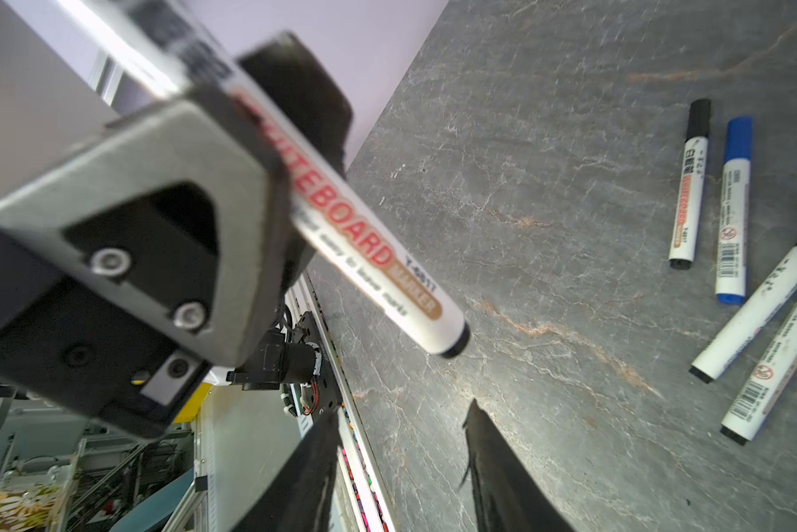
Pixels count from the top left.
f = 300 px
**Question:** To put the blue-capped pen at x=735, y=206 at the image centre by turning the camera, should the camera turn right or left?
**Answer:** right

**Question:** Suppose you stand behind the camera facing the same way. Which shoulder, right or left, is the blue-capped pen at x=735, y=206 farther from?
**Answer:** left

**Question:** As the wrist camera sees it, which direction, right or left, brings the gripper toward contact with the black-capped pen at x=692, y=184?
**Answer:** right

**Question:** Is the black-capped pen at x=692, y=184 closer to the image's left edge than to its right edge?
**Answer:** no

